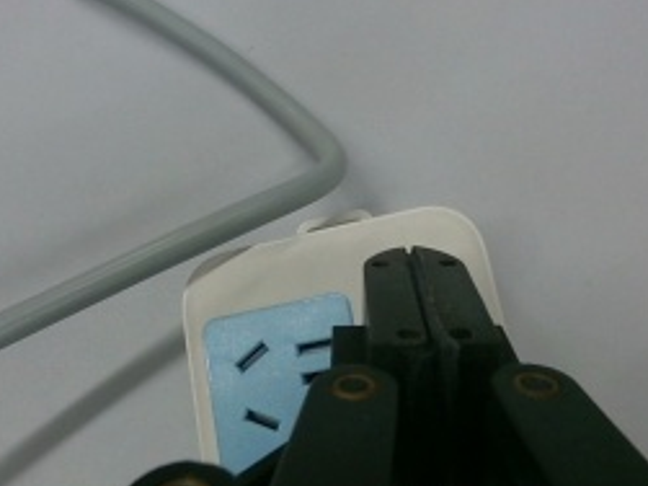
Depth ordering question: point (107, 156) in front of point (210, 396) relative to the camera?
Nope.
Distance of point (16, 208) relative to the strip located at (269, 295)?
10.3 cm.
farther from camera: the strip located at (269, 295) or point (16, 208)?
Point (16, 208).
With point (243, 334) as zero, what's the depth of point (243, 120)?
4.6 cm.
In this picture, how far from the camera is point (605, 6)?
15.7 cm.
Is point (623, 262) at less than 40 cm from the camera?
Yep.
